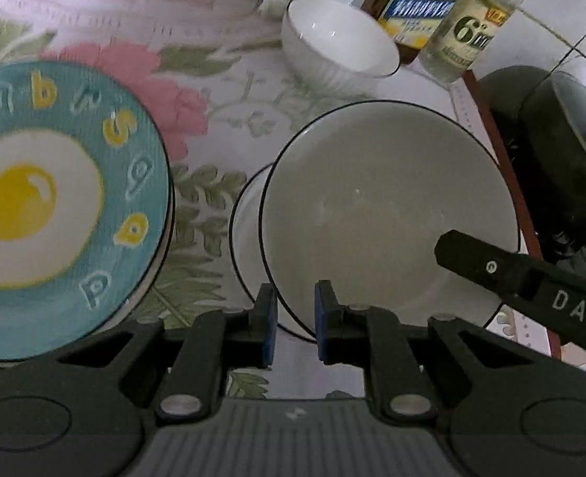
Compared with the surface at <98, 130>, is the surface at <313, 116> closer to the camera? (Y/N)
N.

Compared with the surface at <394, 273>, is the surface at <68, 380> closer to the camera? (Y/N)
Y.

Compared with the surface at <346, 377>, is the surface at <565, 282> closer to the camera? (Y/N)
Y.

